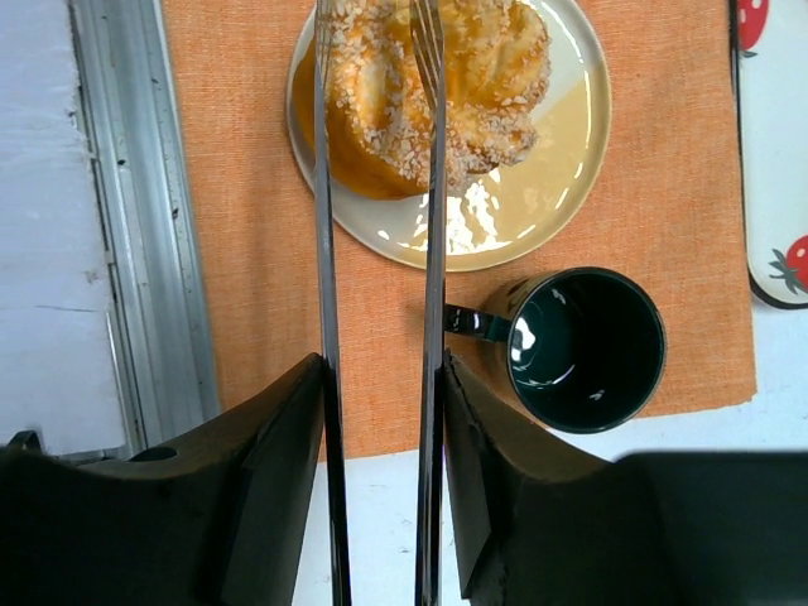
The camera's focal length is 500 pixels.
<question>To withdraw sideways from the black cup @ (x=576, y=335), should the gripper move to the left or to the right?</question>
<answer>Left.</answer>
<question>What direction should the gripper shift laterally to get closer to the cream plate @ (x=520, y=205)?</question>
<answer>Right.</answer>
<question>Picture the gripper moving 36 centimeters forward the way it points: would its fingertips end up short of the cream plate @ (x=520, y=205)? Answer yes or no.</question>
<answer>No.</answer>
<question>Tell me whether the cream plate @ (x=520, y=205) needs to go down or up in the image to reach the black cup @ (x=576, y=335).</question>
<answer>Down.</answer>
